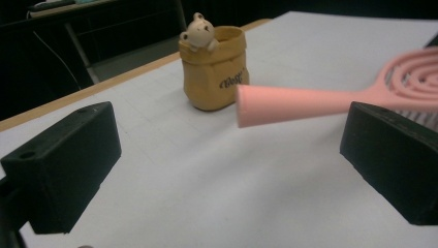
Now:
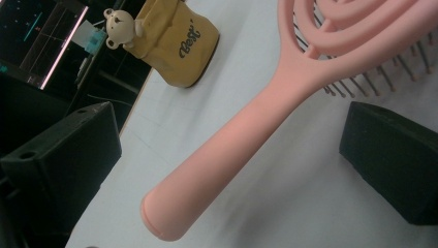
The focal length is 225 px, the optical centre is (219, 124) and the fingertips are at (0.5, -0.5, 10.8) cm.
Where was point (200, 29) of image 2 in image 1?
[243, 79]
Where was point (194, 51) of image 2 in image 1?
[230, 90]
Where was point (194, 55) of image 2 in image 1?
[228, 92]
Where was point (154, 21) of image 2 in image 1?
[224, 49]
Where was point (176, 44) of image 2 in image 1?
[224, 76]
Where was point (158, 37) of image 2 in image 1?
[218, 61]
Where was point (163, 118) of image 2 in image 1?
[157, 117]
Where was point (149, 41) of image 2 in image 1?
[210, 59]
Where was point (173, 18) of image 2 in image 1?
[235, 57]
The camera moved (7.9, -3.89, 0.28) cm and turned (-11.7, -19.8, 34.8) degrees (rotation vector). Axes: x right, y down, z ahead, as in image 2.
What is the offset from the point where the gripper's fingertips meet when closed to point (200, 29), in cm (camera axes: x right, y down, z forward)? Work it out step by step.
Same point in image 1: (243, 79)
Lens distortion: small
Corrected for the turn = (243, 79) rotated by (11.7, 19.8, -34.8) degrees = (276, -7)
Parallax in x = 276 − 200 = 76 px
Pixels from centre = 276 − 219 = 57 px
Depth = (focal length × move right − pixels from centre × move ahead) / parallax = (225 × 7.9 − 57 × 0.28) / 76 = (1777.5 − 15.96) / 76 = 1761.54 / 76 = 23.2 cm
Right of the camera = (x − centre x) × depth / focal length = (200 − 219) × 23.2 / 225 = -2.0 cm
Down from the camera = (y − centre y) × depth / focal length = (29 − 124) × 23.2 / 225 = -9.8 cm
From the fingertips = (right, down, depth) − fingertips = (-2.0, -9.8, 23.2) − (0.5, -0.5, 10.8) = (-2.5, -9.3, 12.4) cm
Between the fingers? no
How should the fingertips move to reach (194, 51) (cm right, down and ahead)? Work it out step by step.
Same point in image 1: (230, 90)
Lens distortion: small
Corrected for the turn = (230, 90) rotated by (11.7, 19.8, -34.8) degrees = (271, 14)
Parallax in x = 271 − 194 = 77 px
Pixels from centre = 271 − 219 = 52 px
Depth = (focal length × move right − pixels from centre × move ahead) / parallax = (225 × 7.9 − 52 × 0.28) / 77 = (1777.5 − 14.56) / 77 = 1762.94 / 77 = 22.9 cm
Right of the camera = (x − centre x) × depth / focal length = (194 − 219) × 22.9 / 225 = -2.5 cm
Down from the camera = (y − centre y) × depth / focal length = (51 − 124) × 22.9 / 225 = -7.4 cm
From the fingertips = (right, down, depth) − fingertips = (-2.5, -7.4, 22.9) − (0.5, -0.5, 10.8) = (-3.0, -6.9, 12.1) cm
Between the fingers? no
